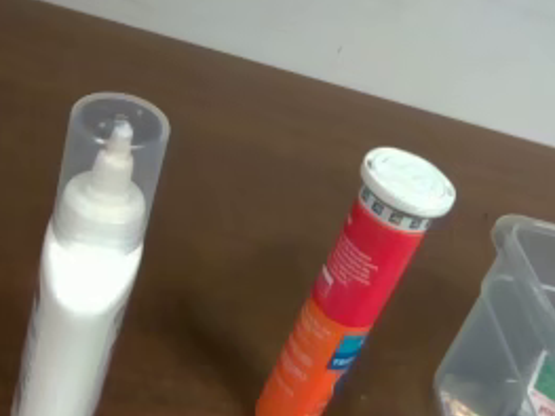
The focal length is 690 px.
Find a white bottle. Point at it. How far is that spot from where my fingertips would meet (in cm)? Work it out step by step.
Where the fingertips would meet: pixel (254, 381), depth ≈ 9.5 cm
White bottle: pixel (121, 127), depth ≈ 20.1 cm
Forward = object depth - fingertip depth = 20.1 - 9.5 = 10.6 cm
Right of the fingertips ≈ -4.0 cm
Down from the fingertips ≈ -3.7 cm
Distance = √(forward² + right² + down²) = √(10.6² + (-4.0)² + (-3.7)²) = 11.9 cm
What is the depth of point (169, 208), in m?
0.41
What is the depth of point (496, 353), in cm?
29.9
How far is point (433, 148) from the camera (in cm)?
59.6
